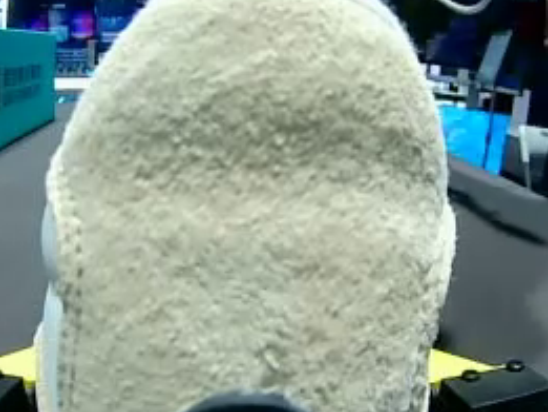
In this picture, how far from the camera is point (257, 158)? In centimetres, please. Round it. ~6 cm
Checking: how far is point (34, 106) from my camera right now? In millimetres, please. ~535 mm
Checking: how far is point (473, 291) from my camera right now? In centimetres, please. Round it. ~23 cm
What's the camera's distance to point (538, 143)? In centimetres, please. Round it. ~158 cm
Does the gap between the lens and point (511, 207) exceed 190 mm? yes
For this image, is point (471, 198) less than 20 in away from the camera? yes
